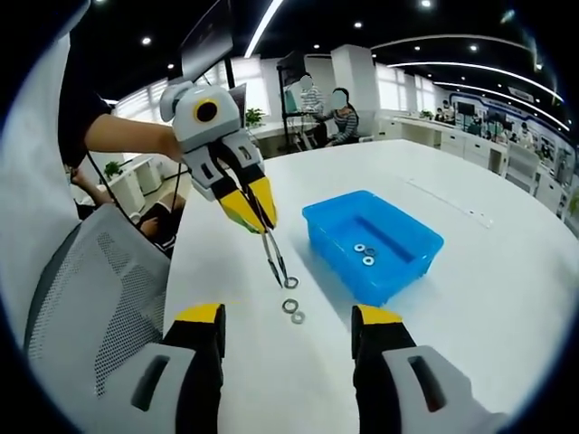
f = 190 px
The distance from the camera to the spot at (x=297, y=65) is 1.39 meters.
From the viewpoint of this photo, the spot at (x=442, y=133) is 1.71 meters away.
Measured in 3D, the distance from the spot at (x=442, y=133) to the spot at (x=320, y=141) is 1.75 meters.
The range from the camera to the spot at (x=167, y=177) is 3.79 meters.
